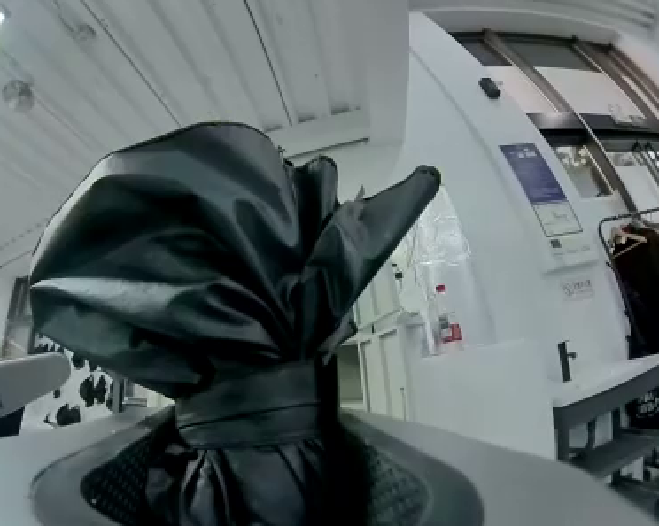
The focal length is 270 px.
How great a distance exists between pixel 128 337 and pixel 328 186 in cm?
9.1

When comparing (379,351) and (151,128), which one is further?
(151,128)

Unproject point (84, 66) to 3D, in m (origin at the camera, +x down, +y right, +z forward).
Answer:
(-1.253, -1.362, 0.969)

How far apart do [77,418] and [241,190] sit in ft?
9.891

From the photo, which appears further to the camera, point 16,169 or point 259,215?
point 16,169

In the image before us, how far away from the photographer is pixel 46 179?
1513 millimetres

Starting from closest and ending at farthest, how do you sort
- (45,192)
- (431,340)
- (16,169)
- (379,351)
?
(379,351) < (431,340) < (16,169) < (45,192)

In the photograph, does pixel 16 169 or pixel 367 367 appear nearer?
pixel 367 367

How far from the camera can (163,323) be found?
0.068 metres

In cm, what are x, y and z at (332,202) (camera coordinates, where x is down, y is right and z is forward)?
(-2.3, 0.1, 10.2)

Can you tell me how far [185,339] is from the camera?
0.235 ft

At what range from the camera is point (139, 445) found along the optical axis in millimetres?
59

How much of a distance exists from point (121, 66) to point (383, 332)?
1.957m

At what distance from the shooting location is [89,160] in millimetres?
1547

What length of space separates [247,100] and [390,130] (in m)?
0.967

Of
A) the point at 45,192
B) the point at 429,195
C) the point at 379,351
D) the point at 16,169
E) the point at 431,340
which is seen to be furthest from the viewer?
the point at 45,192

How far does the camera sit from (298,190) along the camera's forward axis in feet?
0.325

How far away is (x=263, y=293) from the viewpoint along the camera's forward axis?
82 millimetres

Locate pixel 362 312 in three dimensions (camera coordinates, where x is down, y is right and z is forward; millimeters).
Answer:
(161, 110, 892)

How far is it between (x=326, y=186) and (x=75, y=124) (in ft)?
7.615

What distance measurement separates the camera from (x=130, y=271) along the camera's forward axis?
2.76 inches

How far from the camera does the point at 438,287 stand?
98.9cm

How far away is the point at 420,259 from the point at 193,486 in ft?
3.583
